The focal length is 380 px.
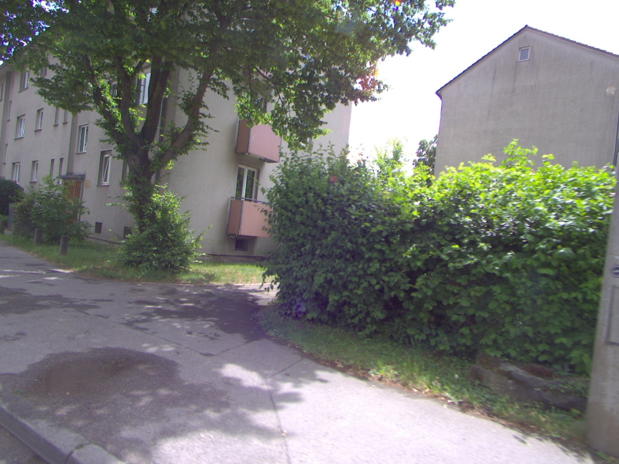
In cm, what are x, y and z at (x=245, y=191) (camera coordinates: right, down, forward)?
(-231, -140, 1398)

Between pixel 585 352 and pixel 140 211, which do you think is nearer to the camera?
pixel 585 352

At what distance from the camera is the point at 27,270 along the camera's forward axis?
24.9 feet

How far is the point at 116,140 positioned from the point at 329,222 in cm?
592

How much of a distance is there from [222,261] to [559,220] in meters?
10.7

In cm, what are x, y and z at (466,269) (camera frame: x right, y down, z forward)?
(196, 45, 475)

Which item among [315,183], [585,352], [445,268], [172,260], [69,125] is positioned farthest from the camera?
[69,125]

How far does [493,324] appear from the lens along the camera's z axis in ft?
14.8

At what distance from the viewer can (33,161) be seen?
19.9 m

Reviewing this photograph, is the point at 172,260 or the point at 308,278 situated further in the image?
the point at 172,260

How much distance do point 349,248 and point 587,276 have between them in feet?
8.50

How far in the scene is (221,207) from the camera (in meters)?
12.9

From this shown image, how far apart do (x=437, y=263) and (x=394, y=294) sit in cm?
71

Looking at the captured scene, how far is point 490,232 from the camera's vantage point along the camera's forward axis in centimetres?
469

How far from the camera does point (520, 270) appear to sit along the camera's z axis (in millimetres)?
4155

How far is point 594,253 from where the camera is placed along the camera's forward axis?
386 centimetres

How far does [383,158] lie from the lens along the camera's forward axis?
276 inches

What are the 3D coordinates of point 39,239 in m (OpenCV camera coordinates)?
(-7.51, 0.22, 10.65)

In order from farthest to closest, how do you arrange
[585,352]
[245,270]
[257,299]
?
[245,270]
[257,299]
[585,352]

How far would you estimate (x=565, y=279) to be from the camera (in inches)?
158

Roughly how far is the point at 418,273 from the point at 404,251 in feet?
1.32

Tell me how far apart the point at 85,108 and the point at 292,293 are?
6.86 meters

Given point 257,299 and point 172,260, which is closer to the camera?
point 257,299
